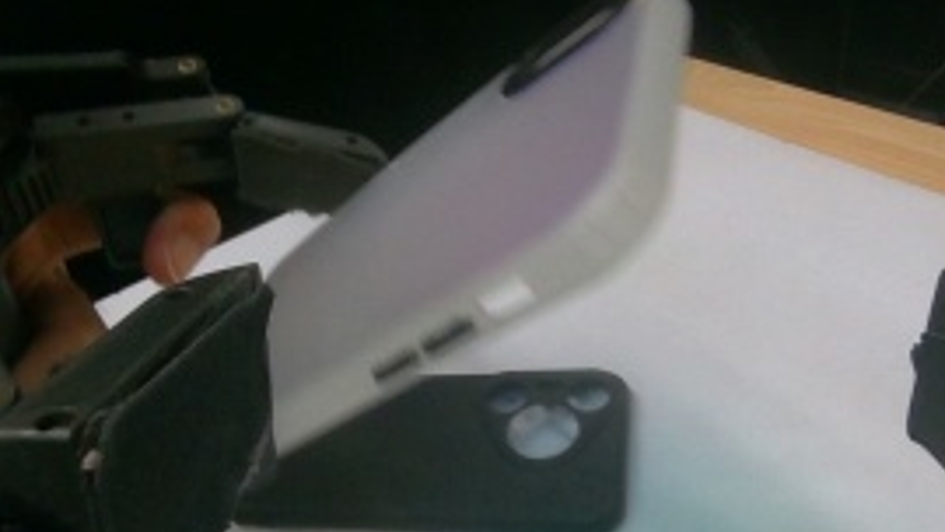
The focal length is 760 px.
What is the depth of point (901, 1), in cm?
140.8
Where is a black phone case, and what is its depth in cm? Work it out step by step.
Position in the image: (484, 453)
Edge pixels: (292, 453), (624, 453)
Size in pixels = 624 - 292 = 332 px
Real size ≈ 14.1 cm
Depth = focal length × real size / size in pixels = 760 × 14.1 / 332 = 32.3 cm
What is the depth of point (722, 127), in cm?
50.1
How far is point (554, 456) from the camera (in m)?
0.298
